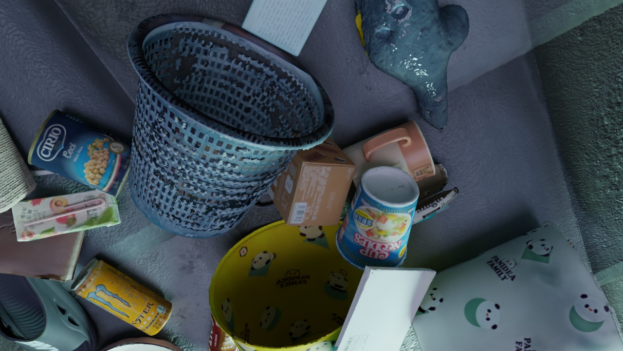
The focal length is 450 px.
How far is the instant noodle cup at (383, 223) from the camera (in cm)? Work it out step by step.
Endpoints: (385, 166), (363, 269)
Physical size ≈ 13.3 cm
Size in the image = √((385 - 363)² + (269 - 166)²) = 105 px
Depth = focal length × physical size / size in the image = 450 × 13.3 / 105 = 57.0 cm
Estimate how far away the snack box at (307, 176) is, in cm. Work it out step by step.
Endpoints: (327, 137), (327, 225)
Physical size ≈ 11.8 cm
Size in the image = 225 - 137 = 88 px
Depth = focal length × physical size / size in the image = 450 × 11.8 / 88 = 60.3 cm
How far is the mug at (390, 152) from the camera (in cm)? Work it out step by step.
Endpoints: (353, 178), (429, 149)
Physical size ≈ 11.0 cm
Size in the image = √((429 - 353)² + (178 - 149)²) = 81 px
Depth = focal length × physical size / size in the image = 450 × 11.0 / 81 = 61.1 cm
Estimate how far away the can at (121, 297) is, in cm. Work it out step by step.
Endpoints: (81, 271), (166, 322)
Physical size ≈ 15.5 cm
Size in the image = √((166 - 81)² + (322 - 271)²) = 99 px
Depth = focal length × physical size / size in the image = 450 × 15.5 / 99 = 70.5 cm
